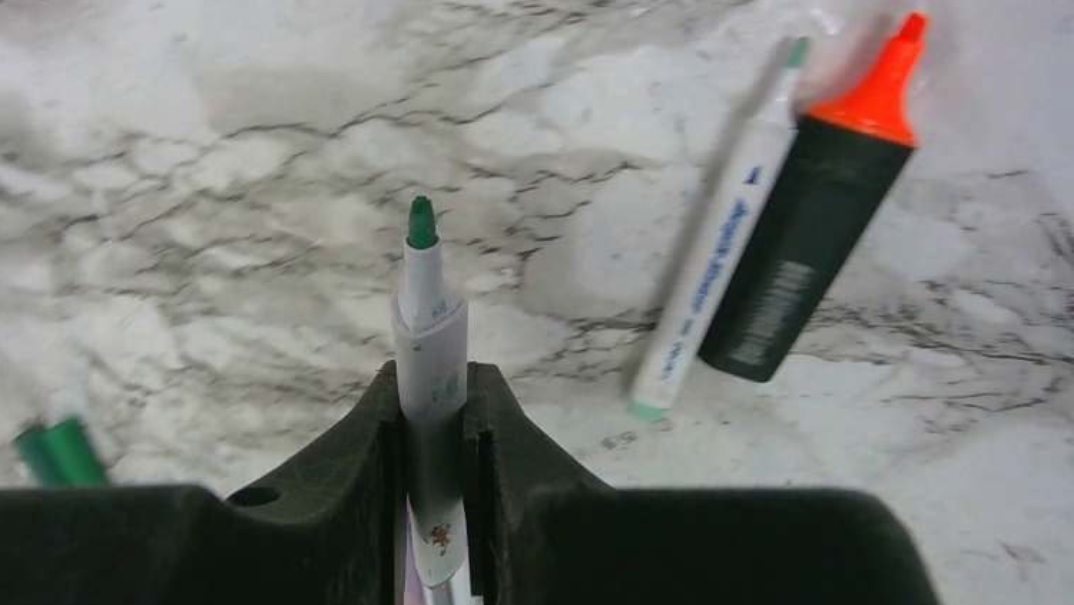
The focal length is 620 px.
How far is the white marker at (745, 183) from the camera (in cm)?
16.8
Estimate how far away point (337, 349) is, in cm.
21.3
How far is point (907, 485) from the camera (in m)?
0.20
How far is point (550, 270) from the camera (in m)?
0.19
